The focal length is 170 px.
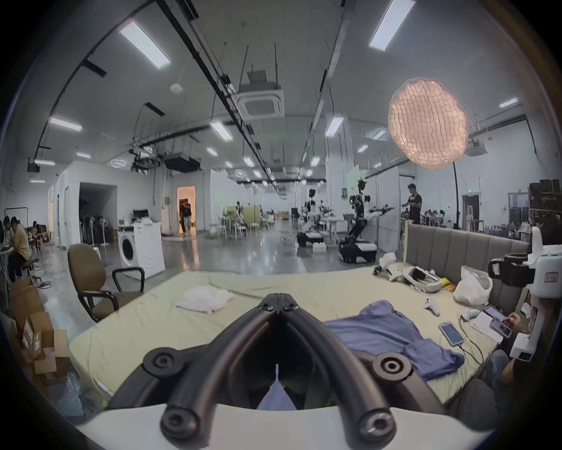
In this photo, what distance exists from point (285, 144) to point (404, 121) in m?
8.262

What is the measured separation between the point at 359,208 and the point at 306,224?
1.783 metres

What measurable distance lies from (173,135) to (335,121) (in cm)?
505.5

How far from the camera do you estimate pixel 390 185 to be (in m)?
2.787

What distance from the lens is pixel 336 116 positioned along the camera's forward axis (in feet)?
11.605

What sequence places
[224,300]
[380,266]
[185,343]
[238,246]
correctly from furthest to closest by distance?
[238,246] → [380,266] → [224,300] → [185,343]

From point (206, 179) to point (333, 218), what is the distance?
19.024 feet

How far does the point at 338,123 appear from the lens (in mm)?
3850

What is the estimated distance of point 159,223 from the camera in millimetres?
2235

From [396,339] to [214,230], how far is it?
22.834 ft

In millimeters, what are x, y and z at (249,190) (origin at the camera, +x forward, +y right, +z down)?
(8016, -1559, -1725)

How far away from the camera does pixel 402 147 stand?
4.126 ft

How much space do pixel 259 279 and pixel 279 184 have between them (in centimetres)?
744.8

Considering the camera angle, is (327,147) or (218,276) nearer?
(218,276)

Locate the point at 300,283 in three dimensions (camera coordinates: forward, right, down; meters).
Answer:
(1.047, 0.124, 0.381)

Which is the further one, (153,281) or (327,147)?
(327,147)

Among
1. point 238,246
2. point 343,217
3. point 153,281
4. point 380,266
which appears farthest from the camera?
point 238,246

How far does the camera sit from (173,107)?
4.298 metres

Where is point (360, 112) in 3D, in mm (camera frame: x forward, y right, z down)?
(5296, 3251, -4684)

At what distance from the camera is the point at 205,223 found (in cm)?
698.4

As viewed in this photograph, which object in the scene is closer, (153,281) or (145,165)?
(153,281)

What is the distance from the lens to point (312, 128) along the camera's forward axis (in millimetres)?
5604

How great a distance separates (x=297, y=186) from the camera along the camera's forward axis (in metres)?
8.229
